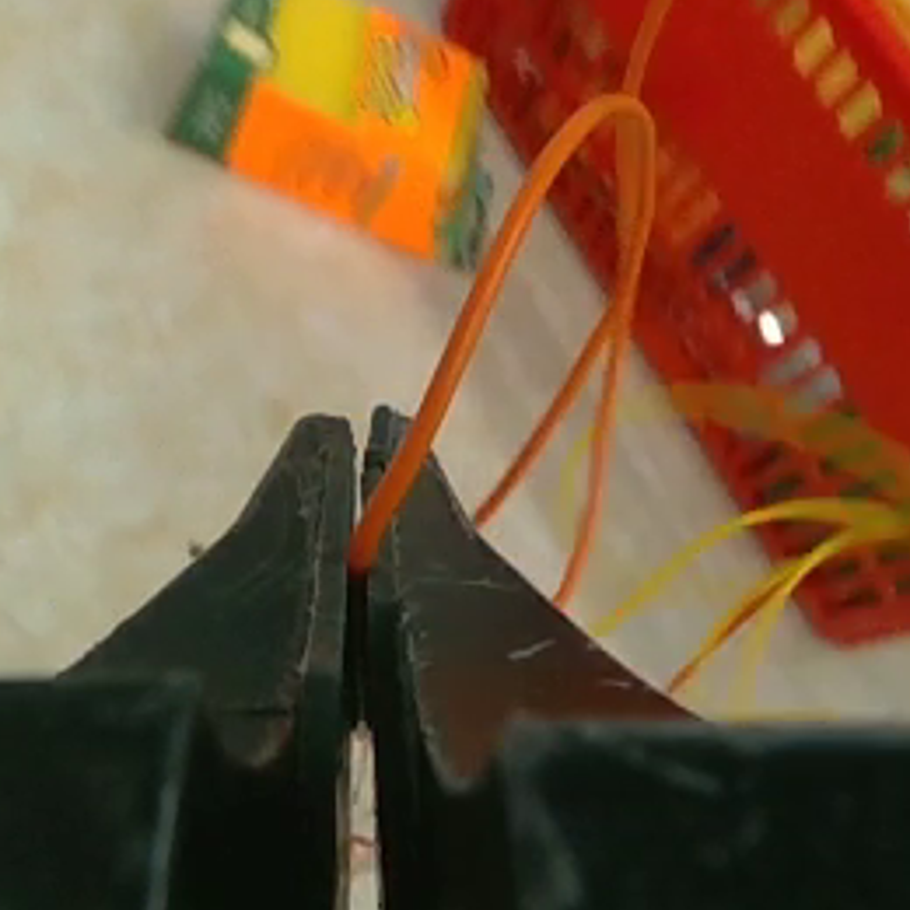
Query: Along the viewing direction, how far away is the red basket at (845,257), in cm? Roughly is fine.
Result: 55 centimeters
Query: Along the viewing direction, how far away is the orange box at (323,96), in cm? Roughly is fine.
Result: 60 centimeters
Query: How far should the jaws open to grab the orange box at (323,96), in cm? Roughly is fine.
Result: 10 centimeters
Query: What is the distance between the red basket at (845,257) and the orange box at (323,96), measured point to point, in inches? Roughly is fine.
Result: 9 inches
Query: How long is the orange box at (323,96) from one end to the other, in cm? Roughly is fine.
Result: 13 centimeters
